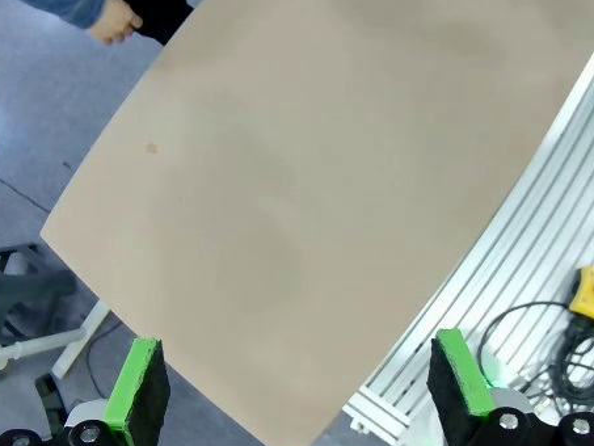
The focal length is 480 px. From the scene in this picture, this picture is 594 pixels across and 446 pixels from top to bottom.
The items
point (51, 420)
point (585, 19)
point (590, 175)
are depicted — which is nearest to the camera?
point (585, 19)

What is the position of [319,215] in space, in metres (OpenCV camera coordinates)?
(0.033, -0.011, 0.707)

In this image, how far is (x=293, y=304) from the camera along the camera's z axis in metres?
0.705

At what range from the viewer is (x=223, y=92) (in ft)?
2.449

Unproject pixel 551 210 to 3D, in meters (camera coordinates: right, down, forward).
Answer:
(0.457, -0.021, 0.772)

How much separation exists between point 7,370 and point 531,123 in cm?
219.6

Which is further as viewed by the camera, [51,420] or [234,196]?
[51,420]

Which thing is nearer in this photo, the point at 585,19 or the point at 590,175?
the point at 585,19

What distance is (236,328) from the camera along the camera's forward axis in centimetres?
71.8

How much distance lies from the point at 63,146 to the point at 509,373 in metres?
1.812

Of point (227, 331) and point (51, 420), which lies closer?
point (227, 331)

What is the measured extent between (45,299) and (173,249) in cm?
121.9

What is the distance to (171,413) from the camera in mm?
1671

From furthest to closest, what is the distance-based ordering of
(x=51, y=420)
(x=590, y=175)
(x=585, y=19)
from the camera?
(x=51, y=420) > (x=590, y=175) > (x=585, y=19)

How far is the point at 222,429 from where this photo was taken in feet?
5.360

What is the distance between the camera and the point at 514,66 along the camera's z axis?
0.665m

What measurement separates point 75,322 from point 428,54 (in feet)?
5.461

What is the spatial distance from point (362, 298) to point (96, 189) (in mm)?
484

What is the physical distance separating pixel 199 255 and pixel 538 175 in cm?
60.3

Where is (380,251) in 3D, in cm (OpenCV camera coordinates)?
(12.2, 4.1, 68.7)

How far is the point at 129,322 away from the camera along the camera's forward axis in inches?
29.55

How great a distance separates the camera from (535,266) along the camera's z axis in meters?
0.772

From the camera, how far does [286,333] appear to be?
704 millimetres
